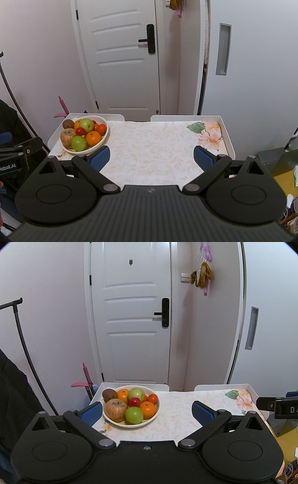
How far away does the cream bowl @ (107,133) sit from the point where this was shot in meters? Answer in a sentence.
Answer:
The distance between the lens and the cream bowl @ (107,133) is 0.465 m.
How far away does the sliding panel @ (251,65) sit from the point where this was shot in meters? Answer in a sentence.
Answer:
The distance between the lens and the sliding panel @ (251,65) is 0.420 m.
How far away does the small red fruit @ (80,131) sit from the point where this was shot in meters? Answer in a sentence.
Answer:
The distance between the lens and the small red fruit @ (80,131) is 0.414 m.
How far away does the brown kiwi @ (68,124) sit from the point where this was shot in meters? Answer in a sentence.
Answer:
The distance between the lens and the brown kiwi @ (68,124) is 0.459 m.
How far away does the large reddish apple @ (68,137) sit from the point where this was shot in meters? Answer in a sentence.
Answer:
The distance between the lens and the large reddish apple @ (68,137) is 0.407 m.
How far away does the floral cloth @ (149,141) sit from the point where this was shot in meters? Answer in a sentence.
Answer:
The distance between the lens and the floral cloth @ (149,141) is 0.471 m.
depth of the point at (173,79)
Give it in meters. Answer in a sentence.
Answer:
The point at (173,79) lies at roughly 1.344 m from the camera.
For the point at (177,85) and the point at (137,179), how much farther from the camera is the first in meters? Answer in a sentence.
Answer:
The point at (177,85) is farther from the camera than the point at (137,179) by 1.023 m.
